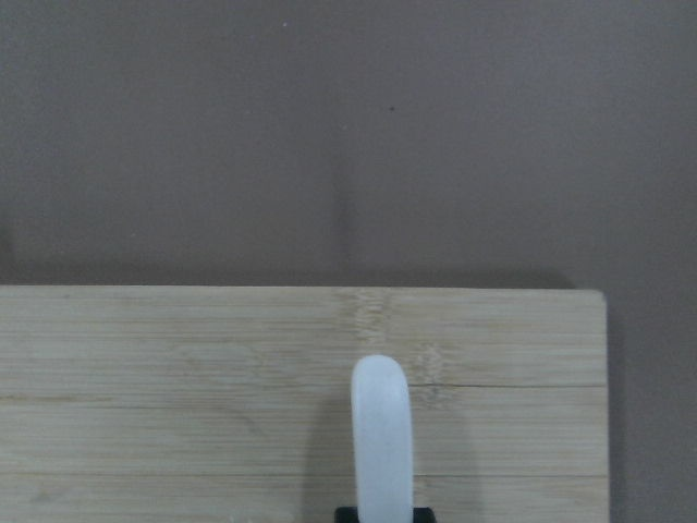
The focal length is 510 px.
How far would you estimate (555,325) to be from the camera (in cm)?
17.8

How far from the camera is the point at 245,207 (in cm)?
19.5

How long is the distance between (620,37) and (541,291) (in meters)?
0.11

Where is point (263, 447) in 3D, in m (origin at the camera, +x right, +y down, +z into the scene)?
(-0.029, 0.062, 0.173)

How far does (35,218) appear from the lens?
0.634ft

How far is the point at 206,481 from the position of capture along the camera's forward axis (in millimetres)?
172

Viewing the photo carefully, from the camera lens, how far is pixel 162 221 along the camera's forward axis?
19.4 cm

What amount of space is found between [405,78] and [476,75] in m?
0.03

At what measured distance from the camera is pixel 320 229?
0.639ft

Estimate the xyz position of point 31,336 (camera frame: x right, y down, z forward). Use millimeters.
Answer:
(-110, 25, 174)

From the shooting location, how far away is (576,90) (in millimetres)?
201

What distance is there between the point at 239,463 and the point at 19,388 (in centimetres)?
8.0

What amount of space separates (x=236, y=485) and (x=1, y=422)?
8.3cm

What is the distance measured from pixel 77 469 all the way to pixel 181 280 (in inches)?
2.86

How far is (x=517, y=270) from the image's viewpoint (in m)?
0.20

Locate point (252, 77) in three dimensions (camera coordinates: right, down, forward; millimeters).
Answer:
(-38, -73, 198)

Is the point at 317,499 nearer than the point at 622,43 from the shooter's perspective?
Yes

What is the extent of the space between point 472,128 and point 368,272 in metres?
0.07

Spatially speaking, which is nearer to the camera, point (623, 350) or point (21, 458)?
point (21, 458)

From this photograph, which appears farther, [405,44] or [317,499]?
[405,44]

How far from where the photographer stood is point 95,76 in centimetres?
19.7
